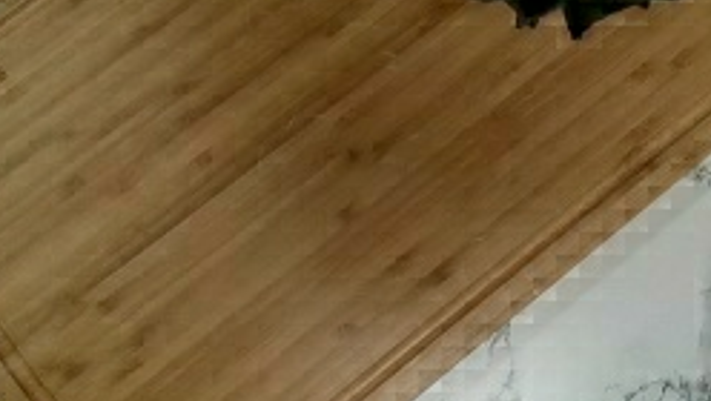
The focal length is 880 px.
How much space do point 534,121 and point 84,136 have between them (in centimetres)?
22.6

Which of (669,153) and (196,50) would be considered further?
(196,50)

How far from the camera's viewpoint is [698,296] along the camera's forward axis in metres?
0.426

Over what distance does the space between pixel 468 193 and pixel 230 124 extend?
0.124 meters

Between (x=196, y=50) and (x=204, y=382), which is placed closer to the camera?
(x=204, y=382)

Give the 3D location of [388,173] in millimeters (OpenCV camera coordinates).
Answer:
(16, -13, 433)

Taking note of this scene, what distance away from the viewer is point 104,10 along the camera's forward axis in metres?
0.465

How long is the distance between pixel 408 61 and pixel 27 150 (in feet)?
0.648

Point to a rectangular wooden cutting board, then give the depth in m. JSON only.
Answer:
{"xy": [322, 187], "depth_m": 0.435}

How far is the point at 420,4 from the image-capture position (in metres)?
0.448

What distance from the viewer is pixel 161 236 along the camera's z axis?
17.31 inches

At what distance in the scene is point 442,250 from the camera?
0.425 m

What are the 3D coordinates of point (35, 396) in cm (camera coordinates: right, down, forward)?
(-15.2, 9.4, 43.5)

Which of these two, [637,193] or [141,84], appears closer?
[637,193]

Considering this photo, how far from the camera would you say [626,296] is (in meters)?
0.429

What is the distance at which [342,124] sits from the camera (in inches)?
17.31

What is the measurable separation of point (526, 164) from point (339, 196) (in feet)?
0.304

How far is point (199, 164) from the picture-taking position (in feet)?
1.455
